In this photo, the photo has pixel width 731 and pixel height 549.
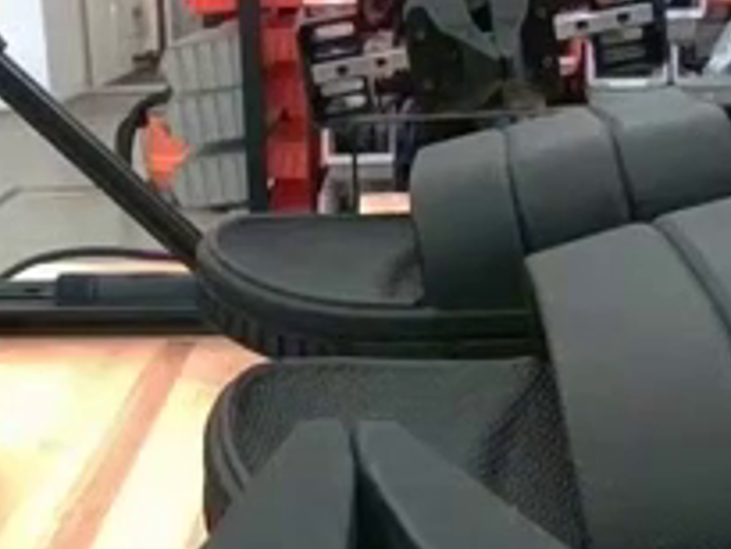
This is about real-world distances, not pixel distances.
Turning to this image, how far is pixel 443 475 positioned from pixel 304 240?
0.726 feet

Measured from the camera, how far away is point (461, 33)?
56.0cm

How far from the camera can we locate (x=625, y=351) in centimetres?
16.4

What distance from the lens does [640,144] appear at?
0.864 feet

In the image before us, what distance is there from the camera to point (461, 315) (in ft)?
0.869

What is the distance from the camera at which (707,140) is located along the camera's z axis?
26.3cm

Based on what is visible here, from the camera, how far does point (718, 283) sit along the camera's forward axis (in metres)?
0.176

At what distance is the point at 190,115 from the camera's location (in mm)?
2651

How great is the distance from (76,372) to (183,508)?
194mm

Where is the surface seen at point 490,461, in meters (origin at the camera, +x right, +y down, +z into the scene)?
(0.019, 0.030, 0.190)

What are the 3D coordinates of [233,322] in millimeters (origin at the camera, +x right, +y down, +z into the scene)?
(-34, 12, 286)

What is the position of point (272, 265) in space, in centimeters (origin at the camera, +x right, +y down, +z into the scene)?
(-2.4, -0.2, 29.2)

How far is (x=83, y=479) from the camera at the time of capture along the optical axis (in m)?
0.563

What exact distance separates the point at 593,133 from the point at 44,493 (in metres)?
0.371

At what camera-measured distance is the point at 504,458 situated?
190mm
